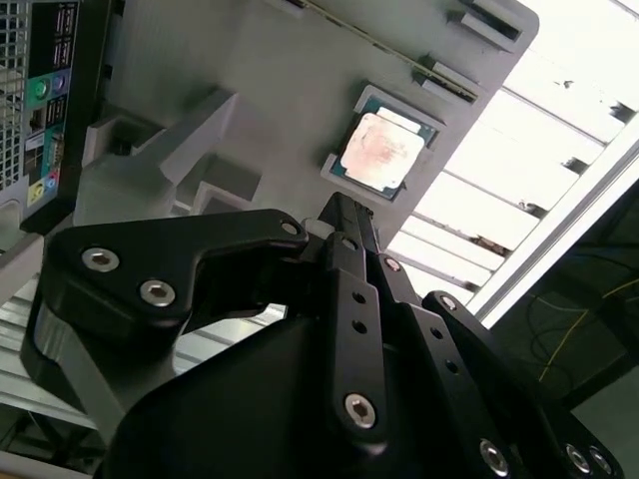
Input: please estimate depth for the spot at pixel 211,167
In mm, please. Tell me briefly.
Output: 258 mm or so.
Input: How far does the camera sit from the spot at pixel 494,136? In mm, please. Answer in a sentence.
Output: That's 260 mm.
Input: Depth of the spot at pixel 333,51 from the viewer? In mm, please. Tell me briefly.
Output: Around 232 mm.
Input: Is the spot at pixel 143,196 in excess of 70 mm from the lens?
Output: yes
